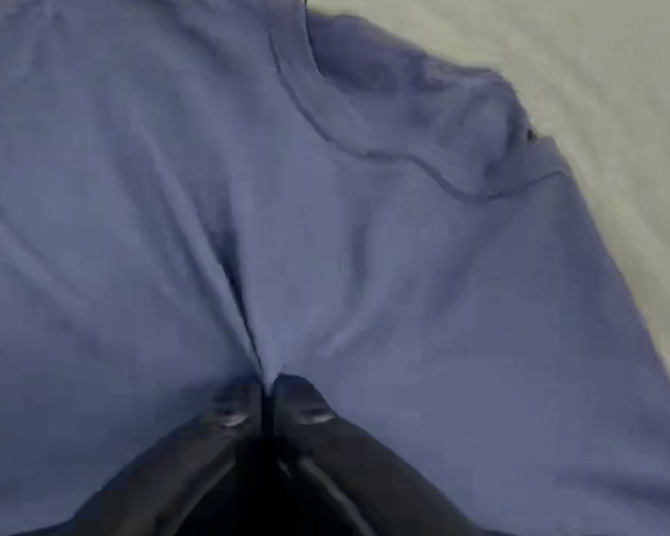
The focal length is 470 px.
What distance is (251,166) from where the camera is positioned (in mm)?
165

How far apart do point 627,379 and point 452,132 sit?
0.132 m

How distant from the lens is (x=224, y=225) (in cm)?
15.6

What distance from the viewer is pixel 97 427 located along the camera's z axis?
0.124m

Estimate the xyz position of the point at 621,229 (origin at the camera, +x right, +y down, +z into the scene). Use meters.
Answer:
(0.148, -0.013, 0.220)

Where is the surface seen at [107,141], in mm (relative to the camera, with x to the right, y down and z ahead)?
(-85, -46, 160)

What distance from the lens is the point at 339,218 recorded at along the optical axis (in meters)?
0.166

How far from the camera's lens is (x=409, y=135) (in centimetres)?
20.3

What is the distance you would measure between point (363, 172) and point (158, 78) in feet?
0.329

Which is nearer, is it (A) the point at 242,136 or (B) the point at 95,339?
(B) the point at 95,339

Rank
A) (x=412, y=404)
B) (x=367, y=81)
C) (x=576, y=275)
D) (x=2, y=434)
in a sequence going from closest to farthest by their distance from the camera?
(x=2, y=434)
(x=412, y=404)
(x=576, y=275)
(x=367, y=81)

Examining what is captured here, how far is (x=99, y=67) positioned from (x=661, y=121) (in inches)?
14.10

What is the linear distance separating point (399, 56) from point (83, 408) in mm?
208

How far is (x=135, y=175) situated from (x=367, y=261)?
87 millimetres

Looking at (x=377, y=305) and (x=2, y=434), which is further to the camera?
(x=377, y=305)

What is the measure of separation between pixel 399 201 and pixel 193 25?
0.134 m

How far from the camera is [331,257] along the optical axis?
16.0 cm

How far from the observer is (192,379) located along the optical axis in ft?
0.449

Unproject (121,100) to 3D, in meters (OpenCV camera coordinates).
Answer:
(-0.089, -0.069, 0.176)

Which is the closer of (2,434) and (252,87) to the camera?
(2,434)

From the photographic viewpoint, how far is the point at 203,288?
0.147 meters

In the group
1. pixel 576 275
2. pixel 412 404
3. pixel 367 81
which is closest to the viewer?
pixel 412 404

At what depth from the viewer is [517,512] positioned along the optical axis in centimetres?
14.2
